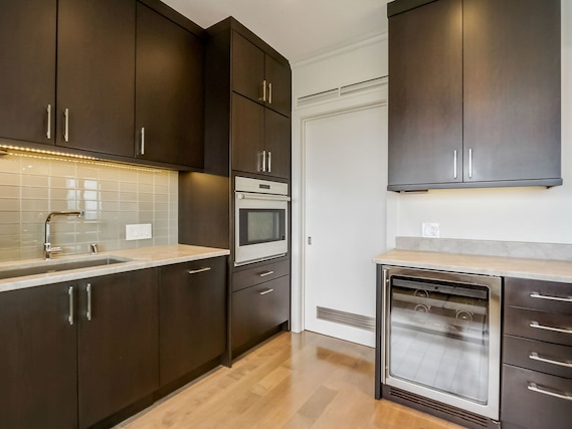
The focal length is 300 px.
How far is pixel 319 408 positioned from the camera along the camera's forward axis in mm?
1887

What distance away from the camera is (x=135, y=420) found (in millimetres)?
1709

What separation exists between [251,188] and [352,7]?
157 cm

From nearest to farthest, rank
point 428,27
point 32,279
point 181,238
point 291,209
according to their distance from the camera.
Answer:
point 32,279
point 428,27
point 181,238
point 291,209

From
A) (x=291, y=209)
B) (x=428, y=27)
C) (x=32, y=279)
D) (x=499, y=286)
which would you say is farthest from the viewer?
(x=291, y=209)

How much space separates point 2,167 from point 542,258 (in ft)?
11.0

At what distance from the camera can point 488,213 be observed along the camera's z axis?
7.10 ft

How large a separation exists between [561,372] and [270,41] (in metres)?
3.02

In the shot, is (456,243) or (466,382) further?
(456,243)

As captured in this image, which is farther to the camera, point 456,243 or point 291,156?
point 291,156

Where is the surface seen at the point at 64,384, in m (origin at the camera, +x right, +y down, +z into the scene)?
(-1.09, 0.83, 1.40)

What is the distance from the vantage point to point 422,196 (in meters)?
2.38

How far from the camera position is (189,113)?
7.63 ft

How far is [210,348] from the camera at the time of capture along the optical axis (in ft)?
7.22

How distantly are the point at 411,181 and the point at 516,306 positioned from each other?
0.94 metres

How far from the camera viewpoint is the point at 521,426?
1602 millimetres

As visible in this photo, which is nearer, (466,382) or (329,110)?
(466,382)

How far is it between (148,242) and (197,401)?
4.06ft

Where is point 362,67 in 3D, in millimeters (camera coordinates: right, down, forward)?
(676, -1312, 2675)

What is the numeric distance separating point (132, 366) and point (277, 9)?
264 cm

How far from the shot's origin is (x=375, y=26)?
8.16ft

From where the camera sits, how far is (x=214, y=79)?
2388 millimetres

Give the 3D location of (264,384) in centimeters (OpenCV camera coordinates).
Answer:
(-16, 123, 213)
